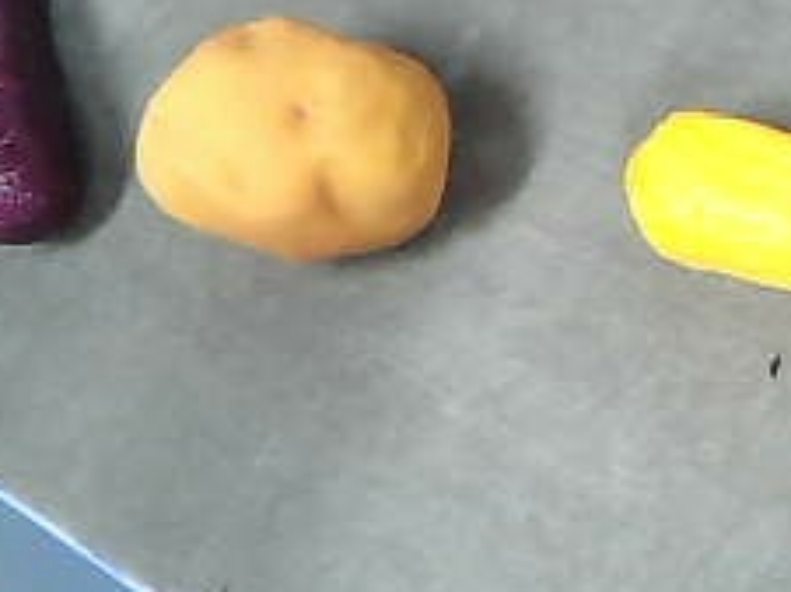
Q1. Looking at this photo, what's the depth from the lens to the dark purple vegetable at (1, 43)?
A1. 18.9 inches

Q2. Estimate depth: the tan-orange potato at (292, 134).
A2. 16.0 inches

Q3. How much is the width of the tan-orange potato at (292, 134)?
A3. 2.4 inches

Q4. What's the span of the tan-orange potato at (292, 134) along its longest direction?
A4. 3.3 inches

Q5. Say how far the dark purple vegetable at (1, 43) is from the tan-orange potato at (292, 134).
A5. 5.0 inches

